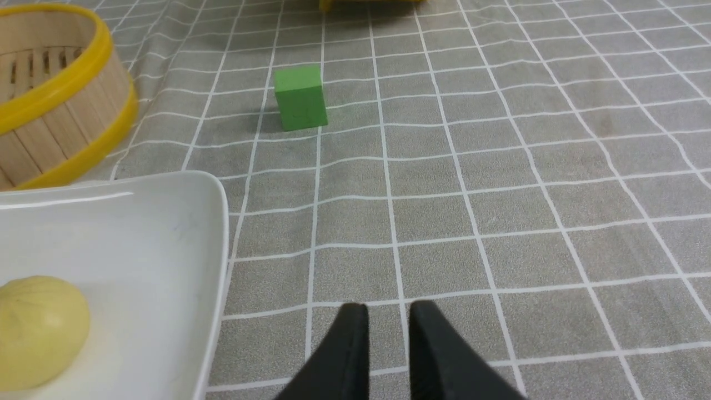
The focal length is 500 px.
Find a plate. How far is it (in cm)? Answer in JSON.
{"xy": [124, 236], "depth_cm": 30.7}
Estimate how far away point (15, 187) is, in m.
0.348
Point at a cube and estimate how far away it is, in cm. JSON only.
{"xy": [297, 81], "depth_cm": 38.3}
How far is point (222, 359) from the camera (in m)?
0.249
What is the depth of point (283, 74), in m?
0.392
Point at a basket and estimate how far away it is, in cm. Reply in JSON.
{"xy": [68, 95], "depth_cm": 35.1}
